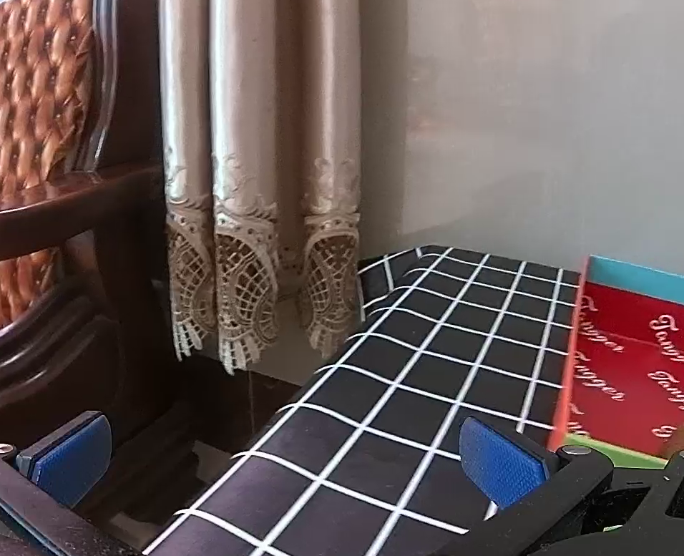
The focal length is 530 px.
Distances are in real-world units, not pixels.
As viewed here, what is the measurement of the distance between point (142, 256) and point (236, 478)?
0.426 metres

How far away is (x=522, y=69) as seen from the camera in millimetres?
517

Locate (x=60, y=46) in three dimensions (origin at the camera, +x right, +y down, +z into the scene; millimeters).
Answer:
(-348, -296, 561)

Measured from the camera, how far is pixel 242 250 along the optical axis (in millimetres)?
521

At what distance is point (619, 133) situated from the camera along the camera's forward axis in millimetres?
494

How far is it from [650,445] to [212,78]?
46.6cm

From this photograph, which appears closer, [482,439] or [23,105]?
[482,439]

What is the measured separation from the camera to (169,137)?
505 mm

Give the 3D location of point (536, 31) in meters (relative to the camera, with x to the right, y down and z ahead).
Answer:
(0.211, -0.259, 0.498)

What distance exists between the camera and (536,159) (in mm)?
541

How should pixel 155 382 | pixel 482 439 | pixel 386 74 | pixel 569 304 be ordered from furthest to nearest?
pixel 155 382 → pixel 386 74 → pixel 569 304 → pixel 482 439

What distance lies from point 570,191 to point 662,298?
212 mm

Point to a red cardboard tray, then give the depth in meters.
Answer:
[639,353], 0.350 meters

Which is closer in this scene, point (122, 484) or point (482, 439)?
point (482, 439)

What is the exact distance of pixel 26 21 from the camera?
1.941ft

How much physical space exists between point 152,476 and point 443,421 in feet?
1.549

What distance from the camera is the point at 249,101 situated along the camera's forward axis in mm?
486

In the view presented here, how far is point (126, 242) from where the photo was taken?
57.9 cm
